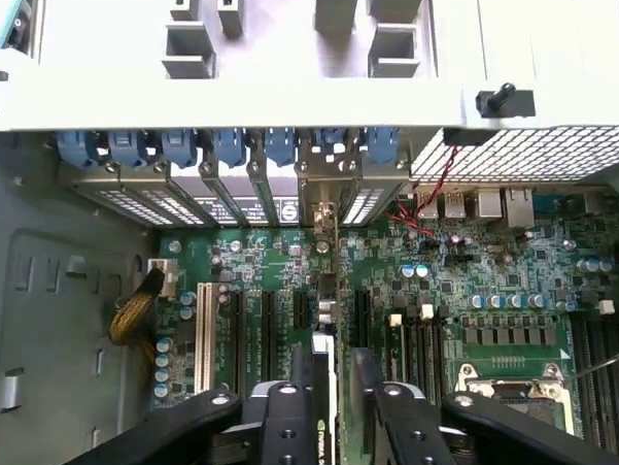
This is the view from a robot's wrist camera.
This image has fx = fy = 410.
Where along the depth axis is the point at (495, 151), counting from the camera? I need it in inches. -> 7.8 in
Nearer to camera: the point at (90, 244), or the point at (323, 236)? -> The point at (90, 244)
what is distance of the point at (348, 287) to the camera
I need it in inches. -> 10.7 in
